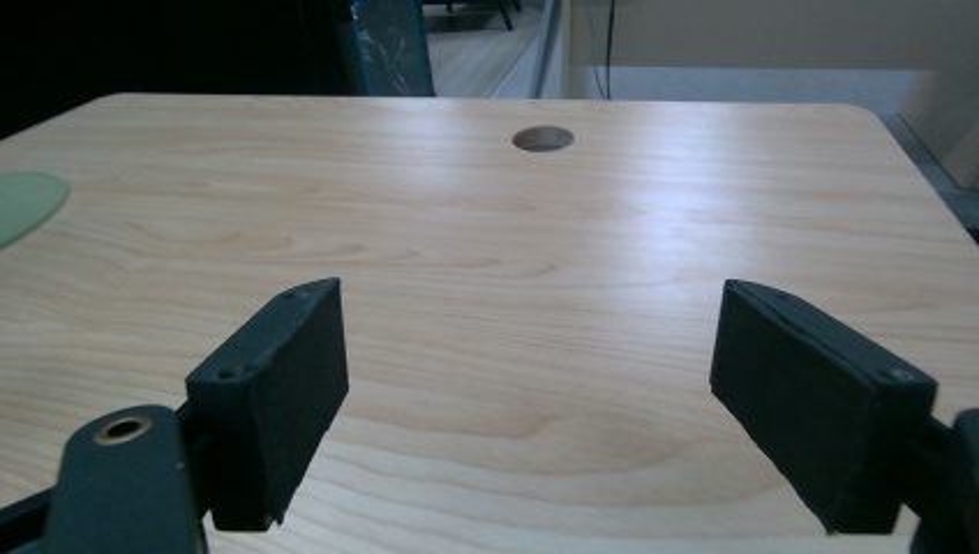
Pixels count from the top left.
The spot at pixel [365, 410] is 0.000 meters above the work surface.
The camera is 0.177 meters above the work surface.
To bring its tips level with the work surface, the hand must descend 0.100 meters.
